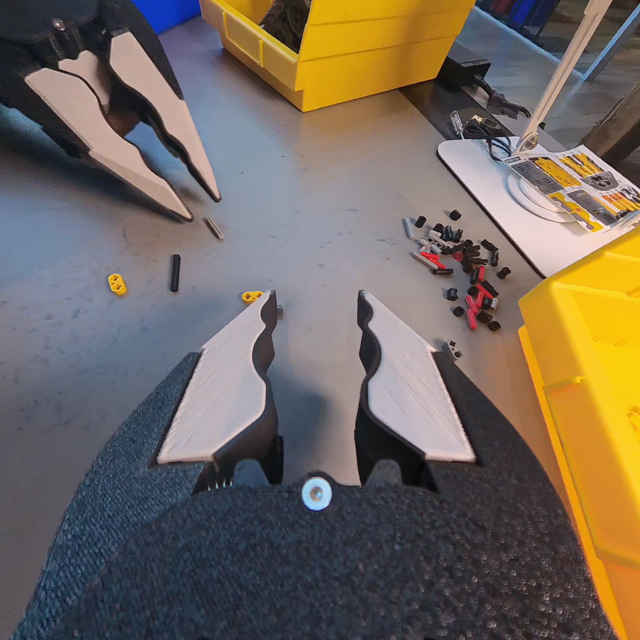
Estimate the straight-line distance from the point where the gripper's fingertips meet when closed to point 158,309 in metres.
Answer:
0.111

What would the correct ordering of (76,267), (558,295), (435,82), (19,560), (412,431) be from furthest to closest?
1. (435,82)
2. (76,267)
3. (558,295)
4. (19,560)
5. (412,431)

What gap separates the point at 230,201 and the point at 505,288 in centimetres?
25.0

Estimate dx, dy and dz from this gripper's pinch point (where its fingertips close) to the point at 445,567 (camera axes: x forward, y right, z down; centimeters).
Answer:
(-11.0, 2.0, 5.4)

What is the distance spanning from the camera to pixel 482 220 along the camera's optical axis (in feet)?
0.888

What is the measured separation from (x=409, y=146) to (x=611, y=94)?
3.957 meters

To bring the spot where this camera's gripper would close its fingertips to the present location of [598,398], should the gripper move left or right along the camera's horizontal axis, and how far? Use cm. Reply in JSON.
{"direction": "right", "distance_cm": 13.7}

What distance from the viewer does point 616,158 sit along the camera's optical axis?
1.379m

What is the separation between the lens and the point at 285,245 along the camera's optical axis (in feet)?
0.725

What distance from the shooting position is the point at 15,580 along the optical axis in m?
0.112

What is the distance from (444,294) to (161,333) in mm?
210

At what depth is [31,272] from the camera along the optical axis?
0.178 meters

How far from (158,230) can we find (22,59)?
10.3 centimetres

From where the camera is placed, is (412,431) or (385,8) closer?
(412,431)

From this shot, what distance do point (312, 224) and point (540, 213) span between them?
23.8 cm

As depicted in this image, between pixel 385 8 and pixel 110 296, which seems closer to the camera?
pixel 110 296

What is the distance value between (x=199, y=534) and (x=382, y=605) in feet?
0.102

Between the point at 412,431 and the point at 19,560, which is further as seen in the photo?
the point at 19,560

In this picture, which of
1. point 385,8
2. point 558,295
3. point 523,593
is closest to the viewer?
point 523,593

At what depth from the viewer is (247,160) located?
266 mm

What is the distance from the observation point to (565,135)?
197.6cm

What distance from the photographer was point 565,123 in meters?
2.088

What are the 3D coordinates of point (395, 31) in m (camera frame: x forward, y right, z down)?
(0.309, 0.087, -0.332)

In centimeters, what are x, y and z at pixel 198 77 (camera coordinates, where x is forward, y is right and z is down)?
(32.7, -14.8, -29.5)

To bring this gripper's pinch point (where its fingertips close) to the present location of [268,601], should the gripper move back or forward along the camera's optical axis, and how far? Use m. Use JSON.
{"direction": "back", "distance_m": 0.113}

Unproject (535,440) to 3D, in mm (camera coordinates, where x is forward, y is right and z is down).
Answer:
(171, 137, 77)

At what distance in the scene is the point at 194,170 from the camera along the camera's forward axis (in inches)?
7.70
